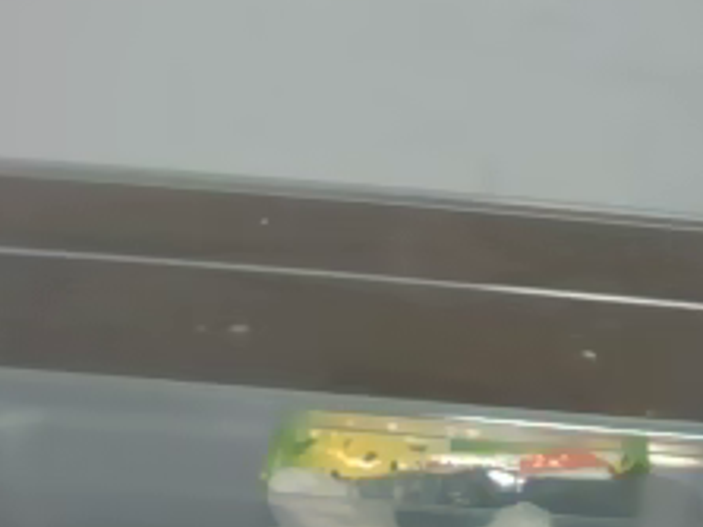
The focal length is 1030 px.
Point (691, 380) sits 35.4 cm from the camera.
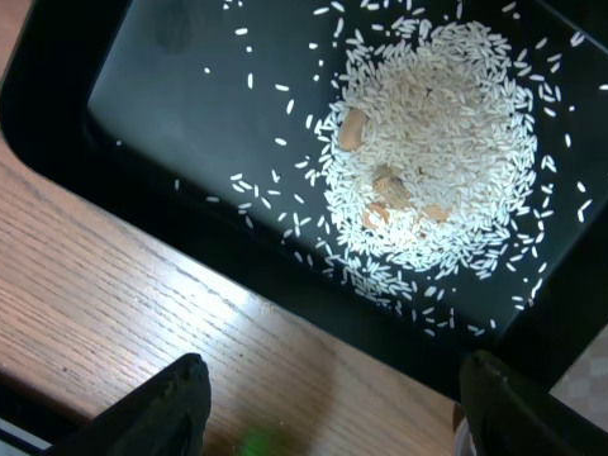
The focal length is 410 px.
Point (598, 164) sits 19.6 cm from the camera.
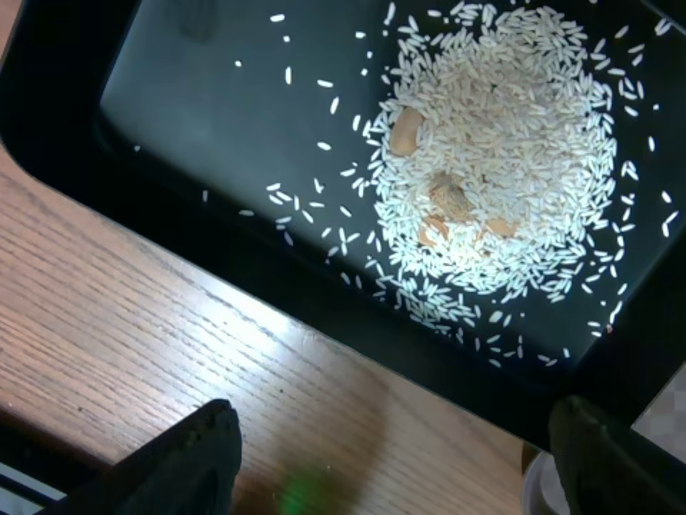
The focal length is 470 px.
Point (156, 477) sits 7.0 cm from the camera.
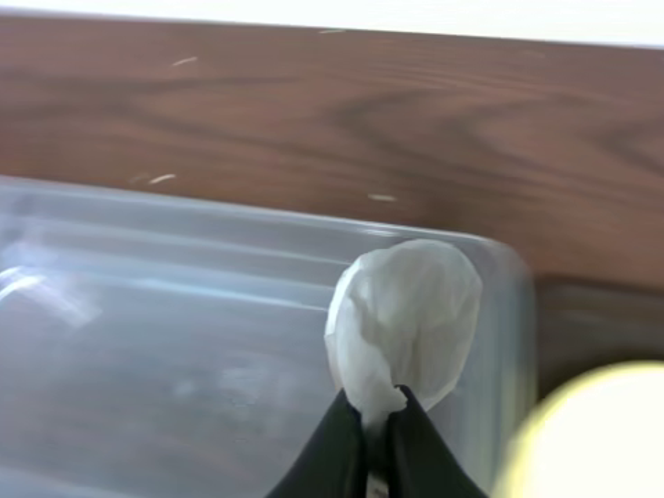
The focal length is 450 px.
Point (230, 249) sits 30.1 cm from the camera.
